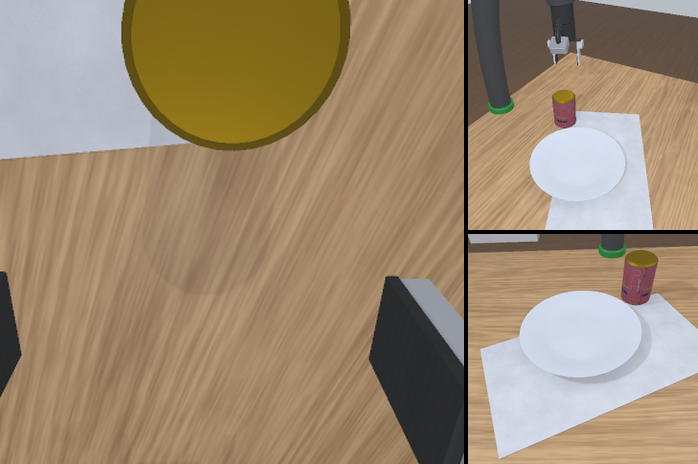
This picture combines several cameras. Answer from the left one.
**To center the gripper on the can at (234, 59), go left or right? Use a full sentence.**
The lateral correction needed for the can at (234, 59) is to the right.

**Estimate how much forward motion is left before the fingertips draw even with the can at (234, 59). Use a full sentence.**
Ignoring sideways offset, the can at (234, 59) is ahead of the fingertips along the gripper's axis by 92 mm.

